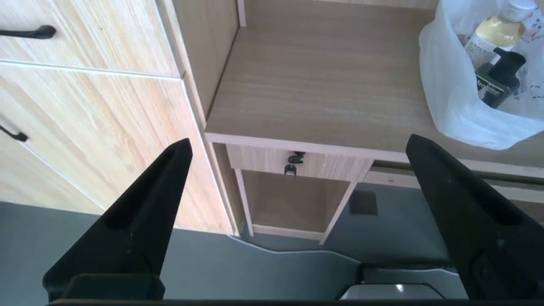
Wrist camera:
The distance from the camera to the spot at pixel (118, 240) comes out to 7.8 cm.
Of the spot at pixel (359, 207) and the spot at pixel (110, 246), nearest the camera position is the spot at pixel (110, 246).
The photo places the spot at pixel (518, 160) at a depth of 45.3 cm.
